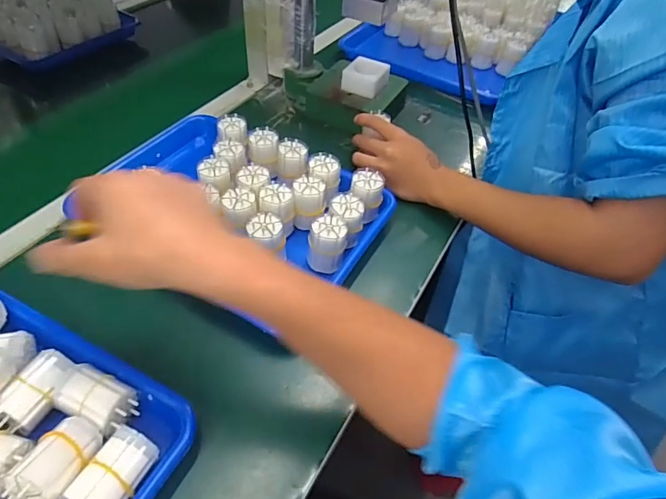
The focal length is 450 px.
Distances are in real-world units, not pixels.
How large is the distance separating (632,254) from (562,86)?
184mm

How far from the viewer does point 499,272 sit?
0.642 meters

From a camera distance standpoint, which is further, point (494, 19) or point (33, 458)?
point (494, 19)

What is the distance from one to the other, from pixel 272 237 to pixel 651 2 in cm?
38.8

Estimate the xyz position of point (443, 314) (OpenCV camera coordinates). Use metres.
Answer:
(0.167, 0.098, 0.685)

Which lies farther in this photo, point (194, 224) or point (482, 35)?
point (482, 35)

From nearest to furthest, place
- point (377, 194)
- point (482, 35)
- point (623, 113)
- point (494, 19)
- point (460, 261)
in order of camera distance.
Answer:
1. point (623, 113)
2. point (377, 194)
3. point (460, 261)
4. point (482, 35)
5. point (494, 19)

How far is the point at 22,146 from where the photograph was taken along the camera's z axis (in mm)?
1596

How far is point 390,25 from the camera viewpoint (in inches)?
35.56

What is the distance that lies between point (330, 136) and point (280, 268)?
17.54 inches

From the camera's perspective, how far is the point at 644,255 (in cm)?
43.2

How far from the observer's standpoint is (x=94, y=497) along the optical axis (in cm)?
30.9

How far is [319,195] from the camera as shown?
501 millimetres

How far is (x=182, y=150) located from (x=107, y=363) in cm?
33.9

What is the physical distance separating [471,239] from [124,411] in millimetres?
495

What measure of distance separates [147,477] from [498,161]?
0.547 meters

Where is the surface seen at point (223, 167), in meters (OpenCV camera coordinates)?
(-0.129, -0.097, 0.520)

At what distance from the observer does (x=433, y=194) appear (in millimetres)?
555

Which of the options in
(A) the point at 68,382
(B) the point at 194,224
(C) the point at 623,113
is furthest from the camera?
(C) the point at 623,113

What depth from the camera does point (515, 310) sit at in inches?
23.44

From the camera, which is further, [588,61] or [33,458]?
[588,61]

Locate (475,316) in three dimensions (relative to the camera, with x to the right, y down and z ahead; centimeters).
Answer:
(21.0, 9.8, 66.6)

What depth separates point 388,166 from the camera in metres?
0.571
